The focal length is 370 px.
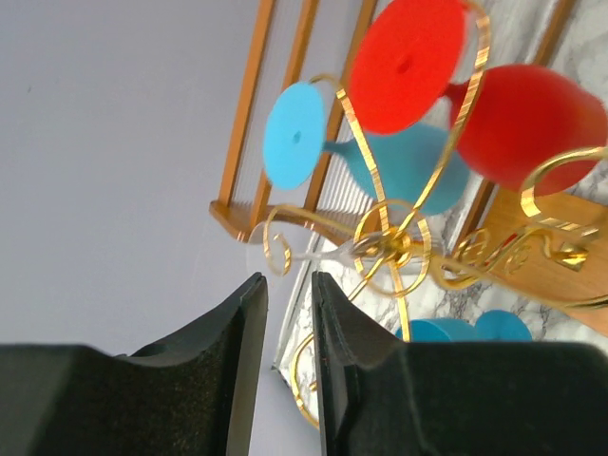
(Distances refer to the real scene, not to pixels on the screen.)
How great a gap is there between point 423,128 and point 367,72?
0.126m

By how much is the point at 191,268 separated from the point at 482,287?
0.480 metres

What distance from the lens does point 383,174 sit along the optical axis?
0.295 meters

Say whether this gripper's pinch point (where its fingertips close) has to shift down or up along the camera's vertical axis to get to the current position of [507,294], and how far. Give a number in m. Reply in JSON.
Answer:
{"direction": "down", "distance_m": 0.059}

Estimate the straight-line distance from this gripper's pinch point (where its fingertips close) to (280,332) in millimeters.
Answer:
767

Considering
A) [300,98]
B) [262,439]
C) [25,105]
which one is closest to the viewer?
[300,98]

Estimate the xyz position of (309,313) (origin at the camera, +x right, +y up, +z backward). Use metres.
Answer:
(0.004, -0.173, -0.796)

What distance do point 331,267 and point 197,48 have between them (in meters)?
0.445

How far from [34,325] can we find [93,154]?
28.9cm

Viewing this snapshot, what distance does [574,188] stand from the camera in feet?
1.357

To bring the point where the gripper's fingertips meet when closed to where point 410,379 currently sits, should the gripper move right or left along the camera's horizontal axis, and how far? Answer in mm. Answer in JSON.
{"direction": "right", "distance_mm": 16}

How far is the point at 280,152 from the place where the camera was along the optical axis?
277 millimetres

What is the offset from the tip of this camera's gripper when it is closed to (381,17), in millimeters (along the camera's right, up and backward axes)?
(47, 134, -48)

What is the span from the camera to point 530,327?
1.468ft

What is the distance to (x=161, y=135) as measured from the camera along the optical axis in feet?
1.781

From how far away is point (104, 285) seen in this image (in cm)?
60.2

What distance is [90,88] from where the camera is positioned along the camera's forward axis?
0.470 metres

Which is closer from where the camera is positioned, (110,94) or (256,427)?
(110,94)

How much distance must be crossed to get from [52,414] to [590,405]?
44 mm

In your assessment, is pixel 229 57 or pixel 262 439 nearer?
pixel 229 57

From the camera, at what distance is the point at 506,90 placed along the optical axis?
223 mm

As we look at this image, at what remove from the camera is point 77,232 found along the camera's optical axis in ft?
1.774

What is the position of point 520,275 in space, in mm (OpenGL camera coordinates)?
(253, -51, -439)

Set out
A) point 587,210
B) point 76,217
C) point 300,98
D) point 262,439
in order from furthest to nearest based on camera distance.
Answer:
point 262,439 → point 76,217 → point 587,210 → point 300,98

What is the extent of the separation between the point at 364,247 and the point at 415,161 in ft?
0.417

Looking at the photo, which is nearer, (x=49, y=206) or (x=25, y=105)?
(x=25, y=105)

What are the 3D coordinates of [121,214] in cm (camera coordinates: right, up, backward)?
(-28.4, 2.9, -56.3)
